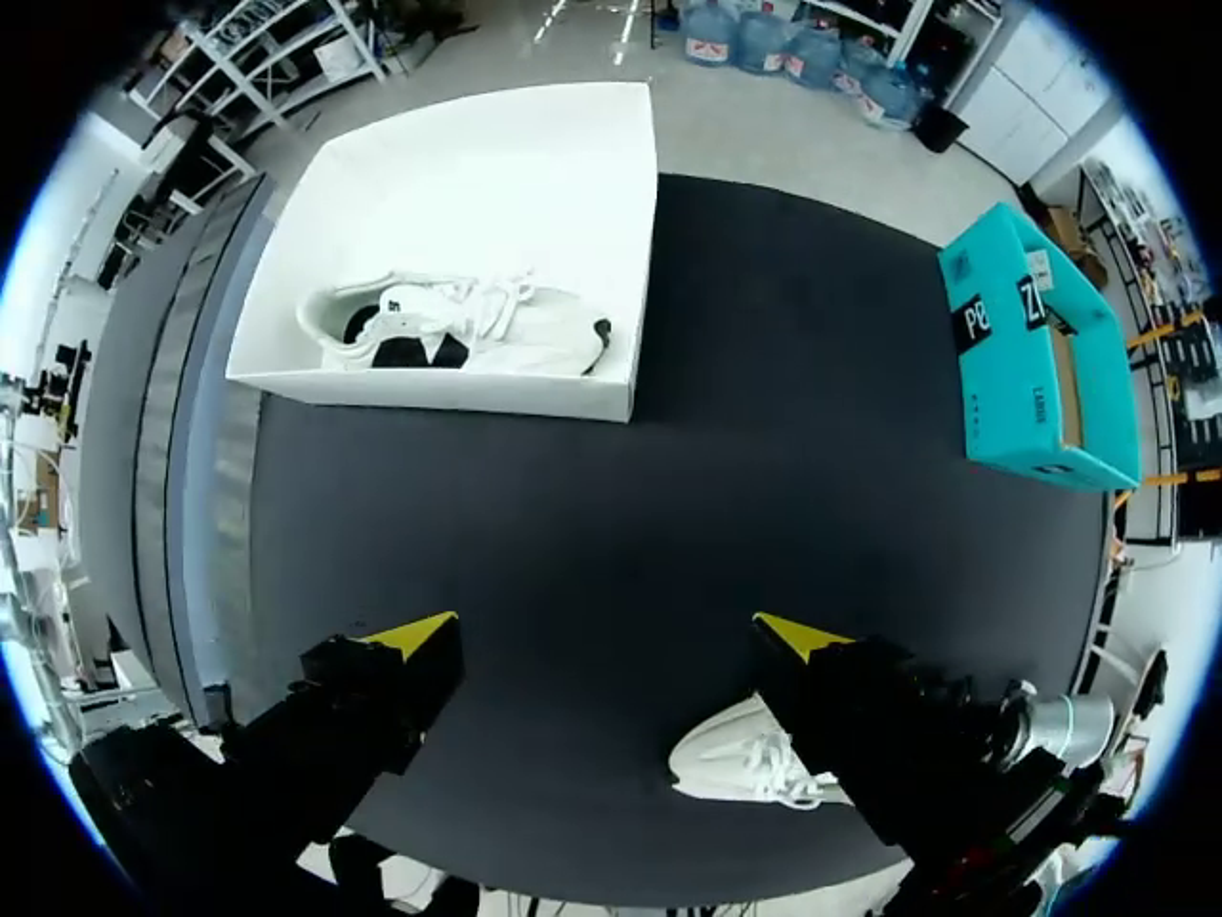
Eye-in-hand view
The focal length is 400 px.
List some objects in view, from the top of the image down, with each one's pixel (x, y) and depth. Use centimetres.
1. white shoe box: [556, 182]; 38.0 cm
2. white sneaker: [503, 325]; 29.4 cm
3. white sneaker: [739, 753]; 27.7 cm

